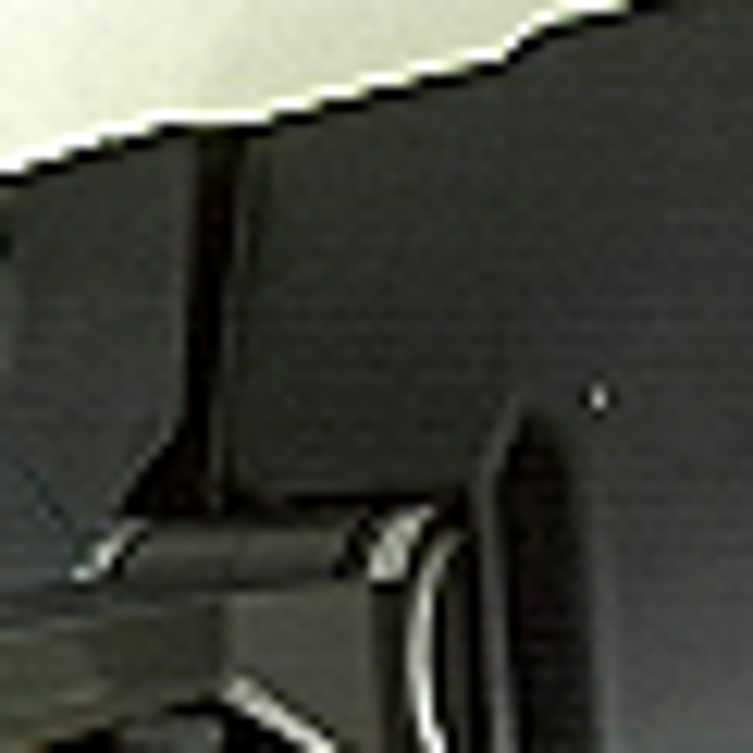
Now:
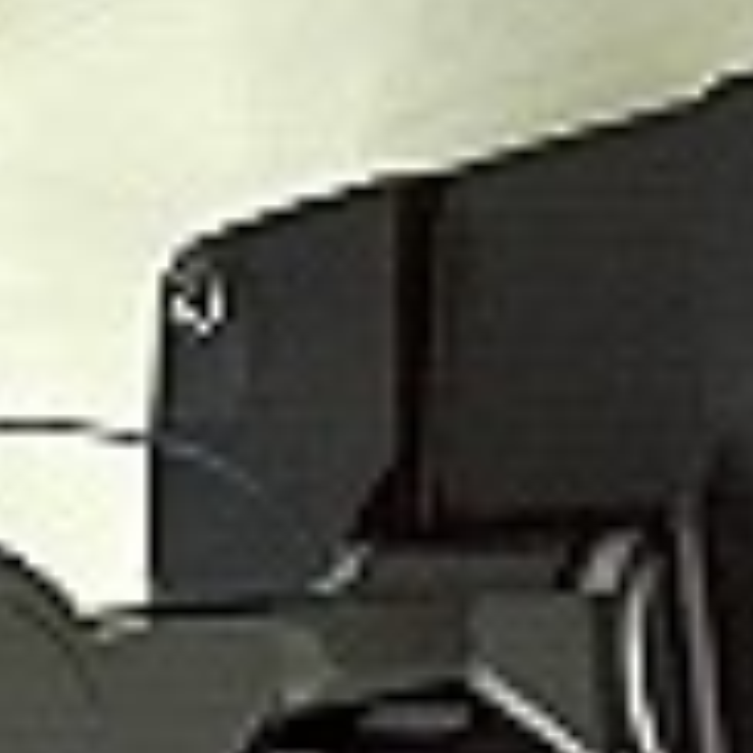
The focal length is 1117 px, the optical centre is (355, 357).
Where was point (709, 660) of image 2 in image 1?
[504, 654]
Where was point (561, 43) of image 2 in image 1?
[385, 9]
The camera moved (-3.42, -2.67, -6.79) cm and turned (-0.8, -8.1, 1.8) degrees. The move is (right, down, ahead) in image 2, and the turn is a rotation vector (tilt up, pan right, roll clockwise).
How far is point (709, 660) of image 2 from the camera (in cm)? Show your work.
Same point in image 1: (504, 654)
Lens distortion: small
With the camera's turn undone = (504, 654) rotated by (0.8, 8.1, -1.8) degrees = (677, 639)
Parallax in x = 677 − 709 = -32 px
Pixels from centre = 677 − 355 = 322 px
Depth = (focal length × move right − pixels from centre × move ahead) ÷ parallax = (1117 × (-3.42) − 322 × (-6.79)) ÷ (-32) = (-3820.14 − (-2186.38)) ÷ (-32) = -1633.76 ÷ (-32) = 51.1 cm
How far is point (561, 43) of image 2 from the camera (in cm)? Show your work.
Same point in image 1: (385, 9)
Lens distortion: small
With the camera's turn undone = (385, 9) rotated by (0.8, 8.1, -1.8) degrees = (534, -16)
Parallax in y = -16 − 43 = -59 px
Pixels from centre = -16 − 357 = -373 px
Depth = (focal length × move down − pixels from centre × move ahead) ÷ parallax = (1117 × (-2.67) − (-373) × (-6.79)) ÷ (-59) = (-2982.39 − 2532.67) ÷ (-59) = -5515.06 ÷ (-59) = 93.5 cm
